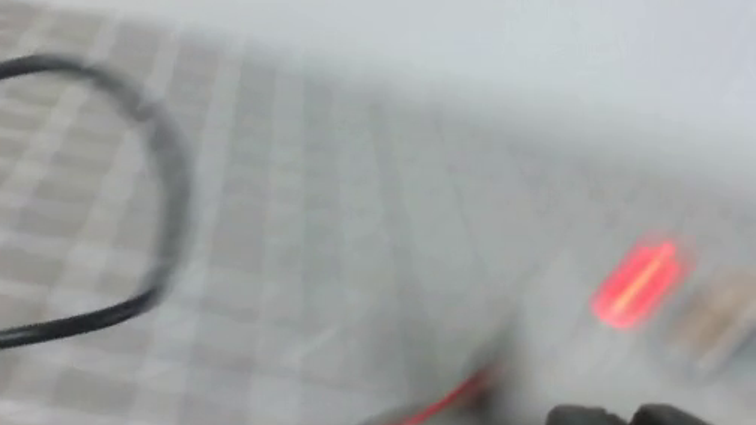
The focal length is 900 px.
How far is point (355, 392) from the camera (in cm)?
40.1
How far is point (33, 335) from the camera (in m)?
0.346
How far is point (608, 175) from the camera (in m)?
0.680
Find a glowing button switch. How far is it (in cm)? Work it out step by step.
Location: (636, 285)
Edge pixels: (619, 265), (660, 302)
Size in the image = sqrt((660 - 619)^2 + (302 - 265)^2) = 55 px
True size: about 2.1 cm
Depth = focal length * true size / size in the image = 900 * 2.1 / 55 = 34.4 cm
